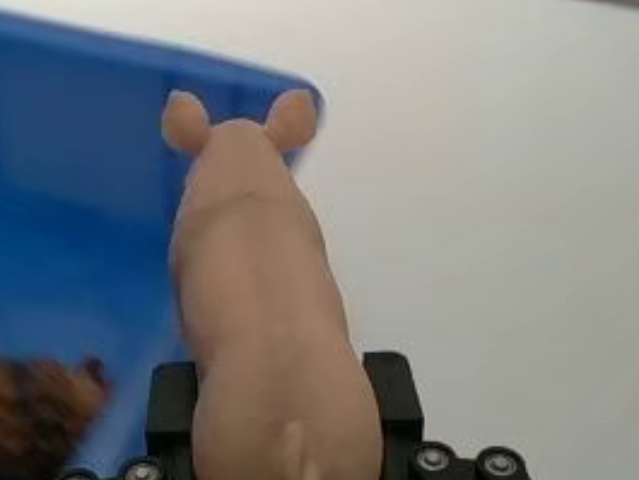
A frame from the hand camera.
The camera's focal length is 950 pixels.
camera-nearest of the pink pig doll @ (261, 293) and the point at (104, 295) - the pink pig doll @ (261, 293)
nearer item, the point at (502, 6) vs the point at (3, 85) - the point at (3, 85)
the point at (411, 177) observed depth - 39.7 cm
